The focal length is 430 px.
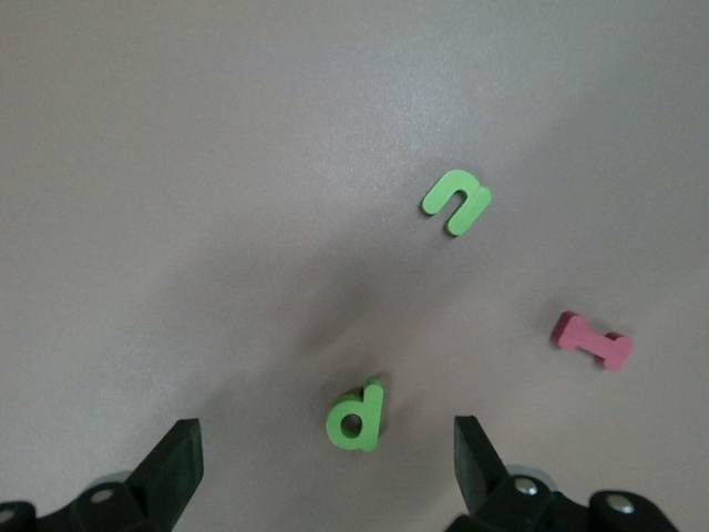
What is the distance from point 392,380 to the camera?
20.2 centimetres

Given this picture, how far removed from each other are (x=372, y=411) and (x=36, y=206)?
0.18 meters

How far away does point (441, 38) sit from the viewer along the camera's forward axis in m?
0.18

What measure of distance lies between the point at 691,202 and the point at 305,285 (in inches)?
7.02

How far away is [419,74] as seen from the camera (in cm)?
18.6

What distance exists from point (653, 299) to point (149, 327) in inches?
9.23

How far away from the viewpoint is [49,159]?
0.626 feet

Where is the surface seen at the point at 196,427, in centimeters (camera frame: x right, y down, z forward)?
(-5.4, 5.4, 14.5)

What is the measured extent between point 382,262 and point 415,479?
10.8 centimetres

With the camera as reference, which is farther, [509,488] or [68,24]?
[68,24]

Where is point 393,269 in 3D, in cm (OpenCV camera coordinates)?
(1.7, 0.1, 19.6)

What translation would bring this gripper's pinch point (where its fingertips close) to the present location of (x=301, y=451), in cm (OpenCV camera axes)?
(-1.6, 2.9, 4.2)

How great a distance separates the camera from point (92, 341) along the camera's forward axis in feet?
0.66

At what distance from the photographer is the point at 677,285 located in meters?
0.20

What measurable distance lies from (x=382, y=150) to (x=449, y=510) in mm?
176

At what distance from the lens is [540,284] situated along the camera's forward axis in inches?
7.71

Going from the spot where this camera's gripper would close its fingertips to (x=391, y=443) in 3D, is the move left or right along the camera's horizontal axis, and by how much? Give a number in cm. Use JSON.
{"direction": "right", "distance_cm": 2.8}

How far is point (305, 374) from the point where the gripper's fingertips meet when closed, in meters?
0.04

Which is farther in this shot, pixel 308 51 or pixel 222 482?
pixel 222 482

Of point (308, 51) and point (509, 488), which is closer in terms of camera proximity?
point (509, 488)

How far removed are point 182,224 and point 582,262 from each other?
0.18m

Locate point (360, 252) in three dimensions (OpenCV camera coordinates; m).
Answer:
(0.002, -0.007, 0.195)

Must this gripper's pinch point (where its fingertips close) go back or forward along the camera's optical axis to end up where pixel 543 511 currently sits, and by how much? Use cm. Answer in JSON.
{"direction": "back", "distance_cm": 6.9}

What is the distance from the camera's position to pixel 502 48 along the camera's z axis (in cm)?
18.4

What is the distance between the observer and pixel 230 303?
0.649 feet
